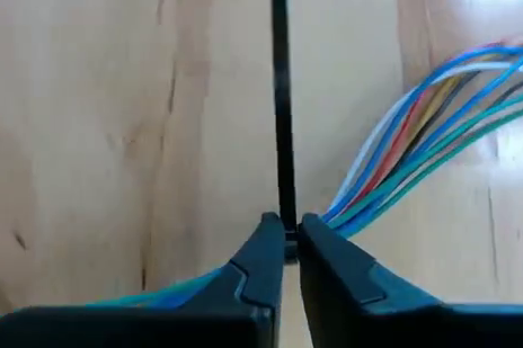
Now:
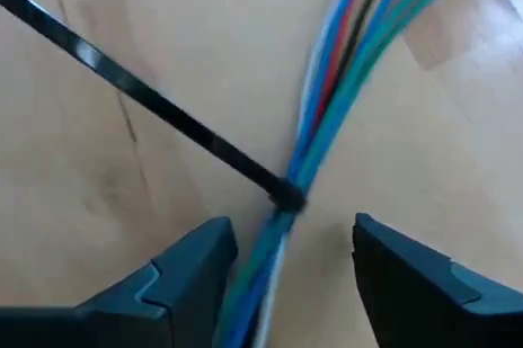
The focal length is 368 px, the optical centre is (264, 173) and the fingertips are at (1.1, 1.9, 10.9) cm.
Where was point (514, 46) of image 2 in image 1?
[484, 178]
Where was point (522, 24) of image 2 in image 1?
[497, 164]
